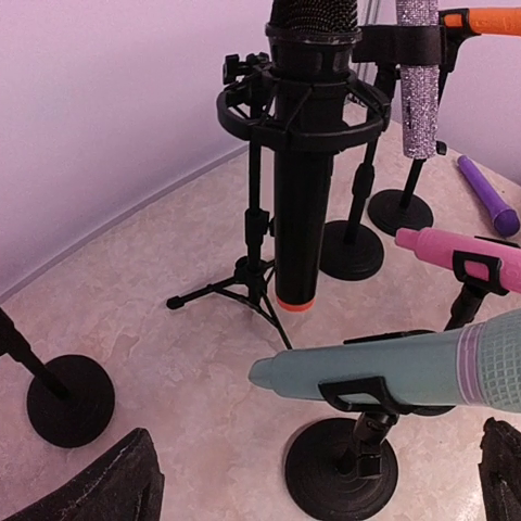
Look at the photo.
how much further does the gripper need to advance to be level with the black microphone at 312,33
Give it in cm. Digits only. 13
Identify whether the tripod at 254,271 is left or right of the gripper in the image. left
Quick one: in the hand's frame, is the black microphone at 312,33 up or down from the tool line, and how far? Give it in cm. up by 11
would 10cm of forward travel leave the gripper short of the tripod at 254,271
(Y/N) Y
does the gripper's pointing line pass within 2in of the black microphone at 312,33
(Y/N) N
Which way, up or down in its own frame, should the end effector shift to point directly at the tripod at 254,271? down
